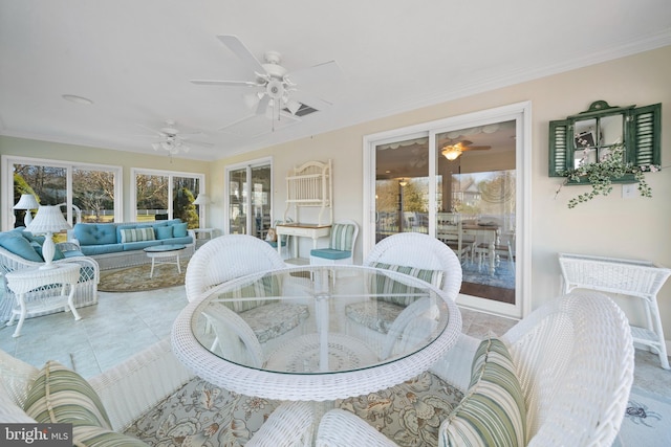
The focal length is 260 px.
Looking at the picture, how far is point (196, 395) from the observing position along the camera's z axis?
42.5 inches

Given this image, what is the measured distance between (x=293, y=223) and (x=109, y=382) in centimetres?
392

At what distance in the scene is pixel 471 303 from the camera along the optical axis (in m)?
2.90

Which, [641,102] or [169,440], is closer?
[169,440]

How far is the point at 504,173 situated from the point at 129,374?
10.9 ft

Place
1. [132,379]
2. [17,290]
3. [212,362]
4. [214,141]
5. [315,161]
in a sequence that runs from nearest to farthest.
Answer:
[212,362]
[132,379]
[17,290]
[315,161]
[214,141]

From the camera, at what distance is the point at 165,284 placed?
3.82m

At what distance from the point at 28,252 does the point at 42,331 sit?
94 cm

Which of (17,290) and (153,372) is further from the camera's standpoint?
(17,290)

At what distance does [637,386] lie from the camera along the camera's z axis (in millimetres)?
1658

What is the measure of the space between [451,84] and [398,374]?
304 centimetres

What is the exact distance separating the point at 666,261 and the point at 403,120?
8.89 ft

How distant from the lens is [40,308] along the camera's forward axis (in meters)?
2.53

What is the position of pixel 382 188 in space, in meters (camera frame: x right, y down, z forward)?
(0.67, -0.49, 3.73)

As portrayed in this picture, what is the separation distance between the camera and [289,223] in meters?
4.82

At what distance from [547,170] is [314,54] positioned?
7.86 ft

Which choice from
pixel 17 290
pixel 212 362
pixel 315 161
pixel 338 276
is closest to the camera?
pixel 212 362

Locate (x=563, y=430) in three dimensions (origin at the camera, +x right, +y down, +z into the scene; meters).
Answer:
(0.37, 0.34, 0.42)

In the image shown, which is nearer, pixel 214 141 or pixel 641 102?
pixel 641 102

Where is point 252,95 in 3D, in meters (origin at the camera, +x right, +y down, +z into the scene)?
(-0.77, -1.18, 2.41)

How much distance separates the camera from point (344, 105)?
3484 mm

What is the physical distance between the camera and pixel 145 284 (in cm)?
380

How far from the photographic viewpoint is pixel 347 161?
3.97m
